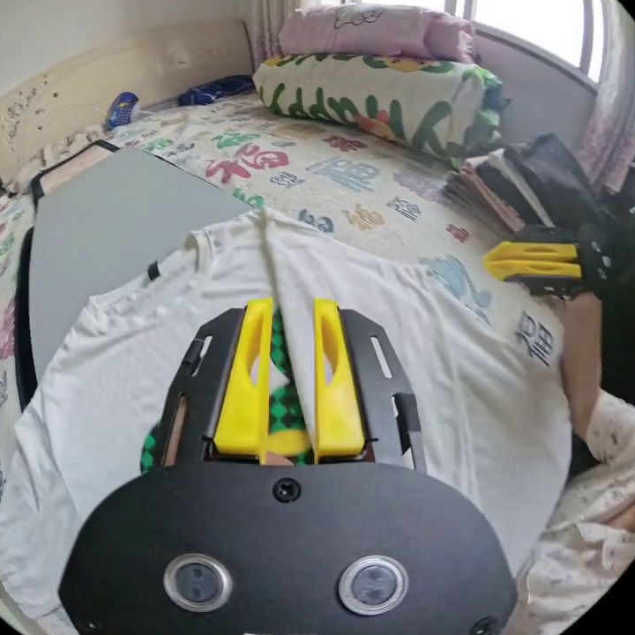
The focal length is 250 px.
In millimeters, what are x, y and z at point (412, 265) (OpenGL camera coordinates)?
(171, 90, -422)

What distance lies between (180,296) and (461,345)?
0.434m

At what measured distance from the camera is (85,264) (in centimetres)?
38.1

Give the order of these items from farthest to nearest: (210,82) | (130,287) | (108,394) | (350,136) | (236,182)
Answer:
(210,82) > (350,136) > (236,182) > (130,287) > (108,394)

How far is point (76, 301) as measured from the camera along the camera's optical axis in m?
0.331

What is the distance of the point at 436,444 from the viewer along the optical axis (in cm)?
26.2

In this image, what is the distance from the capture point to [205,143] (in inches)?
28.71

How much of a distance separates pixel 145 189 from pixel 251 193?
34.6 cm

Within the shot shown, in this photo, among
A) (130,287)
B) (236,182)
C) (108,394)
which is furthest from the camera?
(236,182)

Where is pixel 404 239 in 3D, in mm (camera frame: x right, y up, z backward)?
(178, 154, -470)

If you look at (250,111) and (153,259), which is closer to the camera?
(153,259)

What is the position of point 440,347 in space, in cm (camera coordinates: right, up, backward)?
(17.6, -4.4, -33.1)

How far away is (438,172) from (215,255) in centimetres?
74.9

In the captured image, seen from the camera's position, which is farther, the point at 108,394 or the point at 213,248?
the point at 213,248

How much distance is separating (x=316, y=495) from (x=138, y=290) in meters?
0.423

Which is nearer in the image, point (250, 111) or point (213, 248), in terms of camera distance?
point (213, 248)

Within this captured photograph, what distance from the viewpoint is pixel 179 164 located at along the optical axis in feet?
2.057

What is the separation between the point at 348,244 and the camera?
0.445 m

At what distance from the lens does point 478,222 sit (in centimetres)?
54.2

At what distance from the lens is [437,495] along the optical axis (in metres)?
0.048

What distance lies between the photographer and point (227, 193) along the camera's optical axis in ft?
1.681

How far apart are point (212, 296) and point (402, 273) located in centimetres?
30.7

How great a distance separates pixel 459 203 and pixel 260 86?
1.171m
